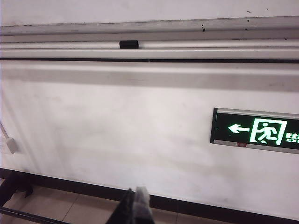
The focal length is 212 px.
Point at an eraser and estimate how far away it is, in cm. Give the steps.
Pixel: (129, 44)
Opposite edges: (119, 44), (139, 44)
Apparent span = 139 - 119 = 20 px
Physical span ≈ 3.8 cm
Depth = focal length × physical span / apparent span = 212 × 3.8 / 20 = 40.3 cm
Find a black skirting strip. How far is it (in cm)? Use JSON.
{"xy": [196, 205], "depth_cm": 112.4}
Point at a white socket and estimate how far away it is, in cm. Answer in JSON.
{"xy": [8, 146], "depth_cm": 119.7}
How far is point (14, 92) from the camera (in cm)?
100.5
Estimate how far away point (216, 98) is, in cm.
77.5
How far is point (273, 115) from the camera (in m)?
0.75
